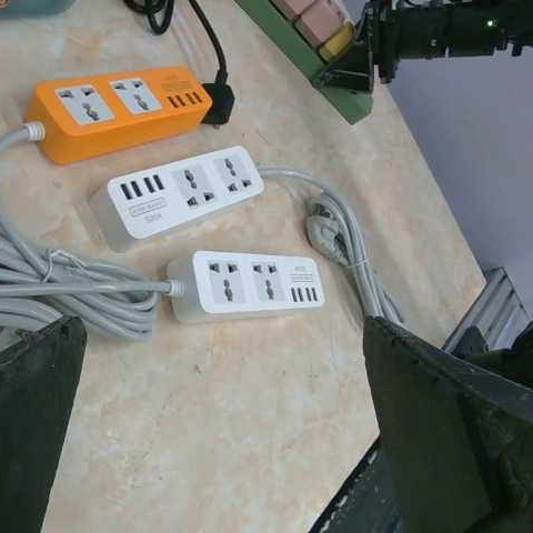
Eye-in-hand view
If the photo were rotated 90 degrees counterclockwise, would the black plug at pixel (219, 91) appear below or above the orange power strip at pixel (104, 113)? above
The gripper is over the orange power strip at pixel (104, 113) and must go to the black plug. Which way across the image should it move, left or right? right
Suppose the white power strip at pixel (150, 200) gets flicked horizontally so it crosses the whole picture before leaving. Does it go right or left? right
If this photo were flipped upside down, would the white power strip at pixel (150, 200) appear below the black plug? no
